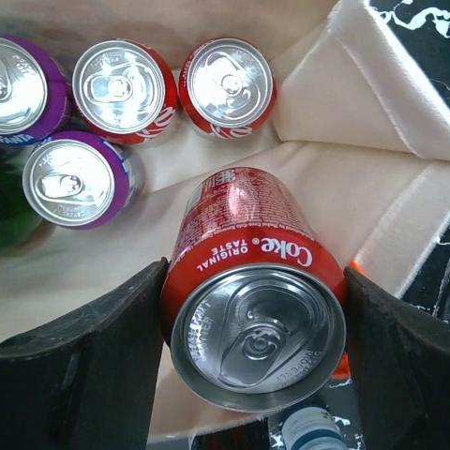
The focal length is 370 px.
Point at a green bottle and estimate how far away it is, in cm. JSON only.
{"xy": [1, 217], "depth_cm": 24.3}
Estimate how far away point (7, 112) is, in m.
0.21
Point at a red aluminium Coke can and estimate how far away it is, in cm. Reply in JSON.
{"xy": [253, 297], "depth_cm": 10.6}
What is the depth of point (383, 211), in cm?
15.6
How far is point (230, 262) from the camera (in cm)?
10.4
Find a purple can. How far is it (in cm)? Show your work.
Location: (18, 89)
Edge pixels: (19, 37), (19, 144)
Size in the image = 144 − 37 = 107 px
Physical size ≈ 6.2 cm
Distance = focal length × physical size ÷ size in the image = 370 × 6.2 ÷ 107 = 21.4 cm
